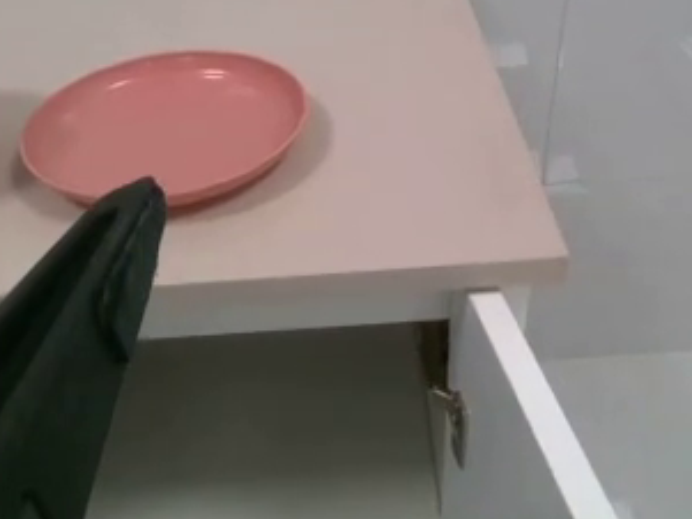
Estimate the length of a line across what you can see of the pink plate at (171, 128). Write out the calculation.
True size: about 16.2 cm
Edge pixels: (26, 128), (300, 128)
Size in the image = 300 - 26 = 274 px
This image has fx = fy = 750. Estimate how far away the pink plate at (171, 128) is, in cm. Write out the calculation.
Distance = focal length * true size / size in the image = 750 * 16.2 / 274 = 44.3 cm
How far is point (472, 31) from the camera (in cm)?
55.1
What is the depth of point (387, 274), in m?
0.366
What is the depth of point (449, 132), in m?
0.453
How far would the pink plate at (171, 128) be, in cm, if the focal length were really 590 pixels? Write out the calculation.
Distance = focal length * true size / size in the image = 590 * 16.2 / 274 = 34.9 cm
